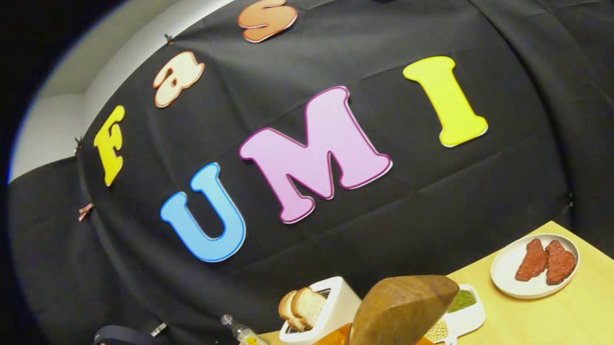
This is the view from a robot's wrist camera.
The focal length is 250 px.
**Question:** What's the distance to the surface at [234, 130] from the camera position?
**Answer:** 70.7 centimeters.

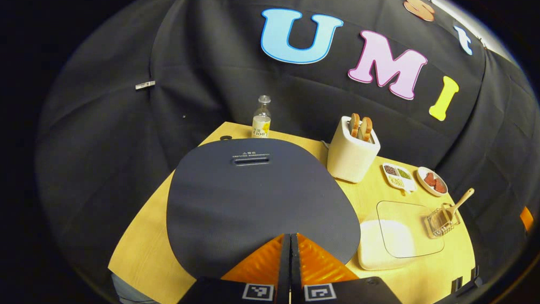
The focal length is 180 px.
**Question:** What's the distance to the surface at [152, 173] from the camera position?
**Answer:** 75.6 centimeters.

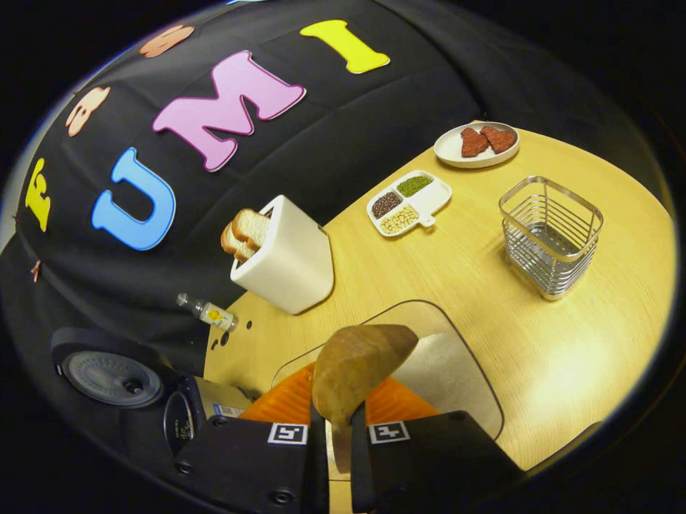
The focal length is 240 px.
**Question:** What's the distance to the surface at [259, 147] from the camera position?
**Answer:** 50.2 centimeters.

